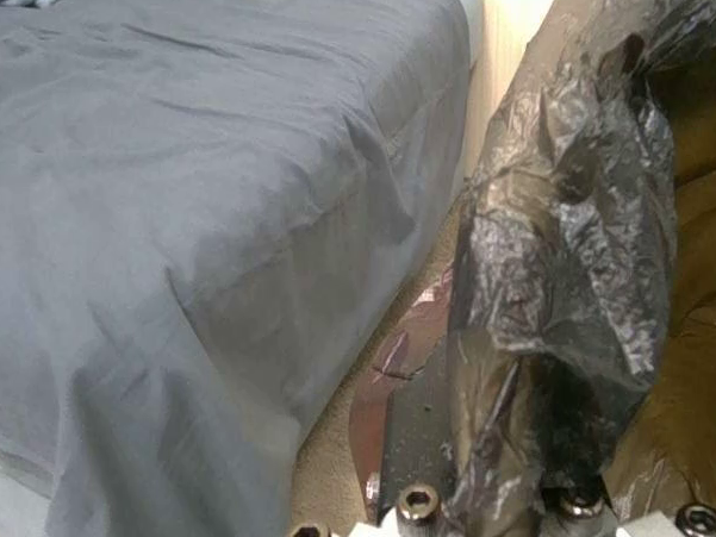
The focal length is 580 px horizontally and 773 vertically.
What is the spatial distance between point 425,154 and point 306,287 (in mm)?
254

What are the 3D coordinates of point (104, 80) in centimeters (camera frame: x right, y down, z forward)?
(-25.5, -14.1, 63.5)

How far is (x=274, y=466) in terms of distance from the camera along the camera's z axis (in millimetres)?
445

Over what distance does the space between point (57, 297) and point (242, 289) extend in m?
0.12

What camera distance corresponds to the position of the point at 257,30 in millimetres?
732

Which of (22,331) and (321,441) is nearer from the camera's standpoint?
(22,331)

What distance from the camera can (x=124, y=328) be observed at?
37.5cm

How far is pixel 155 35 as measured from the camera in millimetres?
735

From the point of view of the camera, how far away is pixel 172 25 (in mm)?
755

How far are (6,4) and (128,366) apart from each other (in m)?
0.67

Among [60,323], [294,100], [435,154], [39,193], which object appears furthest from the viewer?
[435,154]

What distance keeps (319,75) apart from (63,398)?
36.2 cm

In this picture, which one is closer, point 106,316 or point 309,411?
point 106,316

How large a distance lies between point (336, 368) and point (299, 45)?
279 millimetres

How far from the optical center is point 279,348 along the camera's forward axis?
49.1 cm

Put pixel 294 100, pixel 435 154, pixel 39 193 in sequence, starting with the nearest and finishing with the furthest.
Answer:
pixel 39 193, pixel 294 100, pixel 435 154

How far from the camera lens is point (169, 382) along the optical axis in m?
0.38

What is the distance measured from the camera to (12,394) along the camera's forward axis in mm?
370

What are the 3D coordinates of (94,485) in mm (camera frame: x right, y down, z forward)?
(-153, 96, 354)

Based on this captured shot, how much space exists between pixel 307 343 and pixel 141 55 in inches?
13.04

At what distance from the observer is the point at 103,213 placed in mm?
452

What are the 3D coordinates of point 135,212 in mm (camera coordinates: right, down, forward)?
(-161, -29, 450)

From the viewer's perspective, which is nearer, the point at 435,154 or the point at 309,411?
the point at 309,411
